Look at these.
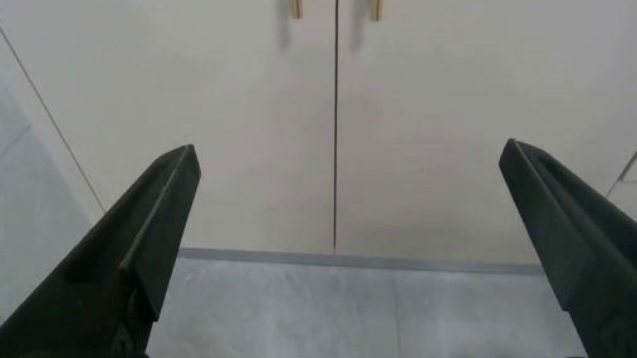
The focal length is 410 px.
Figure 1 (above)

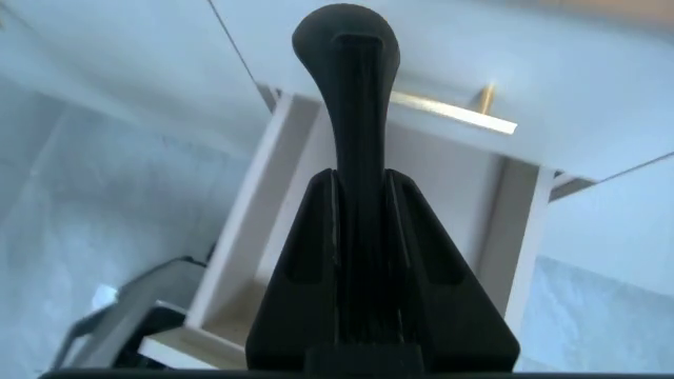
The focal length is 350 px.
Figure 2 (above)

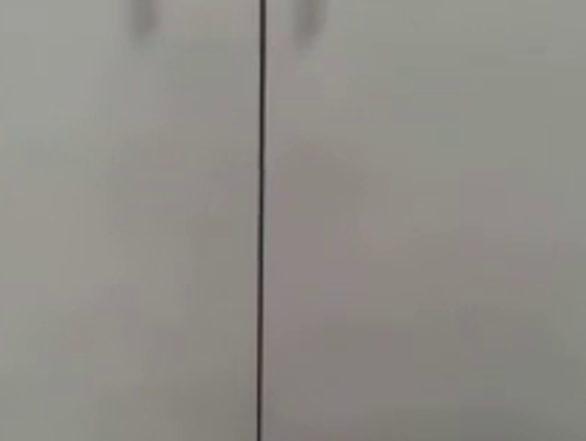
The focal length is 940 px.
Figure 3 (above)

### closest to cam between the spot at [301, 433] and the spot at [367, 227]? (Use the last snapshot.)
the spot at [367, 227]

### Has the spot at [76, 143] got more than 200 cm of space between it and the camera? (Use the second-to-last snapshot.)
no

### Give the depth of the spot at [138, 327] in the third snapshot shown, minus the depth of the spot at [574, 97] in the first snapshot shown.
10.0 cm

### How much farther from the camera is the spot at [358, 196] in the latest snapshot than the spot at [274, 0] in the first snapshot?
9.7 cm

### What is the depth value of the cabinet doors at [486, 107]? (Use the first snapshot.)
approximately 47.1 cm

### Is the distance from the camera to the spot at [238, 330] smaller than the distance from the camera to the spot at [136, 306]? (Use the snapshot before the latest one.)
yes

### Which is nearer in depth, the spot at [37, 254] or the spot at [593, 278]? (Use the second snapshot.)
the spot at [593, 278]

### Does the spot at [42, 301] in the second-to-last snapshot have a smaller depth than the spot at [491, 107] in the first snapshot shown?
no

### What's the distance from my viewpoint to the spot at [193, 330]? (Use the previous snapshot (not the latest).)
approximately 38.4 cm

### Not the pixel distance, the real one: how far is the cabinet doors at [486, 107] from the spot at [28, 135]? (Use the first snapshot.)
approximately 58.0 cm

